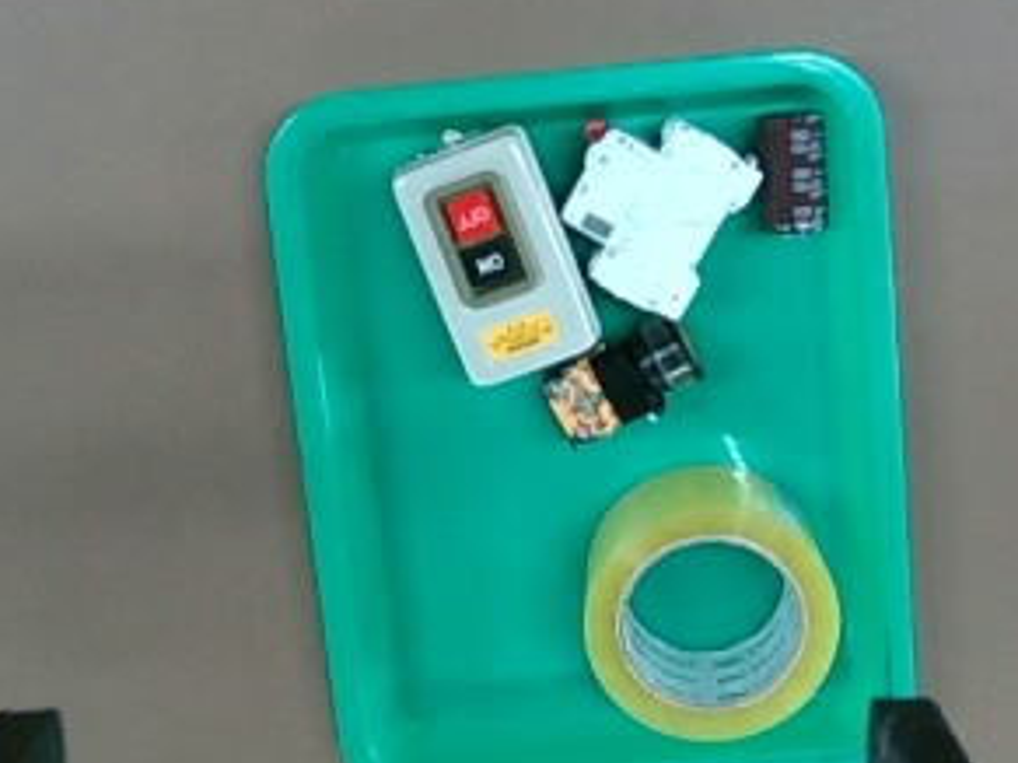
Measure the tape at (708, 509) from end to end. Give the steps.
True size ~ 11.8 cm
Edges: (651, 482), (759, 733)
Size in pixels = sqrt((759 - 651)**2 + (733 - 482)**2) = 273 px
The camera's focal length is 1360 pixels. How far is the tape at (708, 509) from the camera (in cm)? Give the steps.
Distance from the camera = focal length * true size / size in pixels = 1360 * 11.8 / 273 = 58.8 cm
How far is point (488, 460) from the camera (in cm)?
62.5
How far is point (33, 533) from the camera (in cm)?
63.5
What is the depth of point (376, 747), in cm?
62.2
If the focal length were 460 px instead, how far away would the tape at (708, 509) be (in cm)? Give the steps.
Distance from the camera = focal length * true size / size in pixels = 460 * 11.8 / 273 = 19.9 cm
